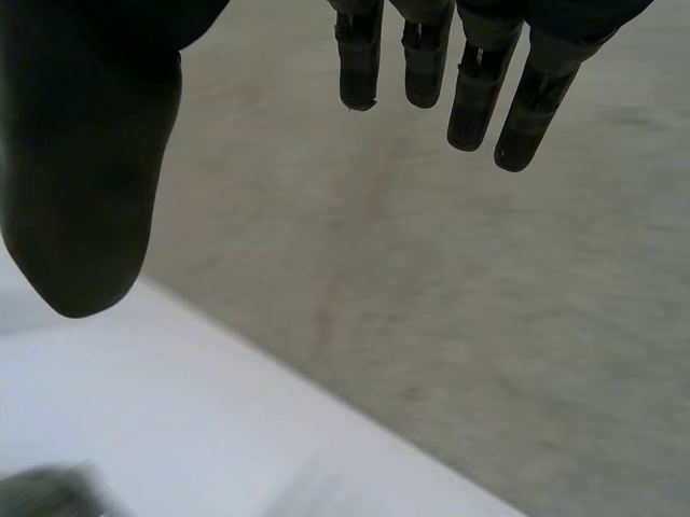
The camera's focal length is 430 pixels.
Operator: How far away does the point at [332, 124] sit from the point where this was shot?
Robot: 70.8 cm
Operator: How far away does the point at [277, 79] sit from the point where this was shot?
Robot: 73.9 cm
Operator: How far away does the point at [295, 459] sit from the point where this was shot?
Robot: 51.4 cm
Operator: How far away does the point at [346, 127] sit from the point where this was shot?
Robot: 70.0 cm
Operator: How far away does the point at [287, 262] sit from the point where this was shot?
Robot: 73.7 cm
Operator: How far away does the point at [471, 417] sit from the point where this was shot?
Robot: 63.9 cm
